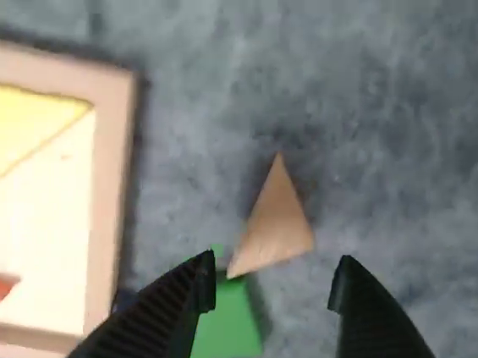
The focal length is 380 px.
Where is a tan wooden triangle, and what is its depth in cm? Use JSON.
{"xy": [274, 224], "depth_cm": 13.0}
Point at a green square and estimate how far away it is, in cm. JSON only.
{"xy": [231, 320], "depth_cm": 14.8}
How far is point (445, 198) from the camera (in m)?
0.131
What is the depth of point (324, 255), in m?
0.142
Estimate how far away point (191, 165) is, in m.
0.130
